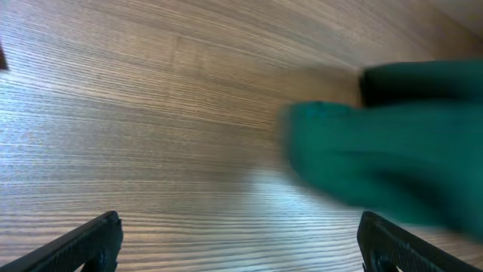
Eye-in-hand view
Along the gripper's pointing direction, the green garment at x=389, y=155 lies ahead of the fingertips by sixteen centimetres.
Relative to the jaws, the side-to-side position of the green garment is sixteen centimetres to the right.
